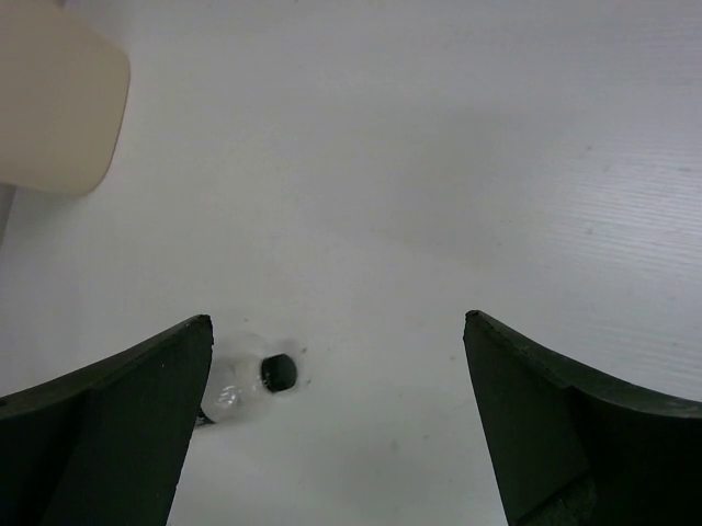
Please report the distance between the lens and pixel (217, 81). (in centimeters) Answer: That's 46.0 centimeters.
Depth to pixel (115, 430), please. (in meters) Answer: Close to 0.089 meters.
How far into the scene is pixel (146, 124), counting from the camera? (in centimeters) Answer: Roughly 50.3 centimeters.
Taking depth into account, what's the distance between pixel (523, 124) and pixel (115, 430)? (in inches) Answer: Roughly 12.6 inches.
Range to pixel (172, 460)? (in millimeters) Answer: Maybe 116 millimeters.
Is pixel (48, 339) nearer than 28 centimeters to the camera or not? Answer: no
